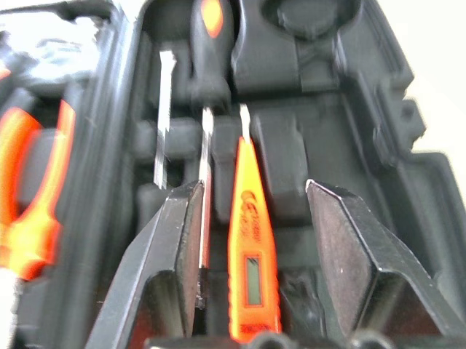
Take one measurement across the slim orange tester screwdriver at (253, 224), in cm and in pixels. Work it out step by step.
Real size ≈ 1.7 cm
Edges: (229, 224), (270, 224)
Size in the image = 270 - 229 = 41 px
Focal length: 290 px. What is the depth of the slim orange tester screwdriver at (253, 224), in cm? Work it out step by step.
Depth = focal length × real size / size in the image = 290 × 1.7 / 41 = 12.0 cm
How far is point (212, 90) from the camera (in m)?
0.144
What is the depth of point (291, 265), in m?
0.110
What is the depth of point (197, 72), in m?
0.150
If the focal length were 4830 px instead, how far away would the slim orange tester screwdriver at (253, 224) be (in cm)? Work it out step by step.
Depth = focal length × real size / size in the image = 4830 × 1.7 / 41 = 200.3 cm
